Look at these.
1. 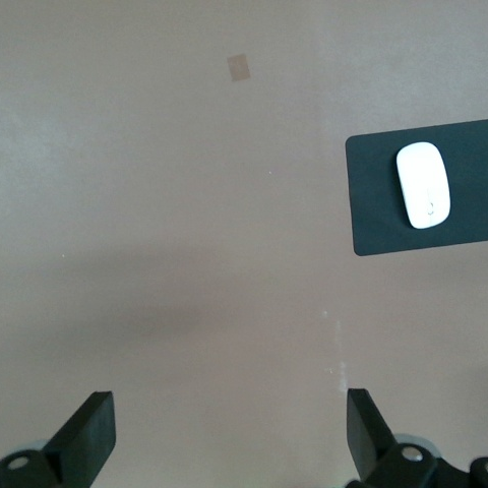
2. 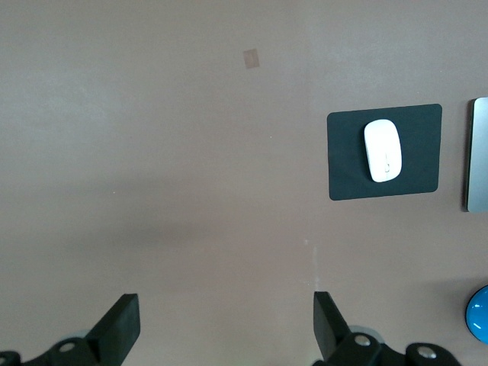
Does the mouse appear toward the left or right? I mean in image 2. right
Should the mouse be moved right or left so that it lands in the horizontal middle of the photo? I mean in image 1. left
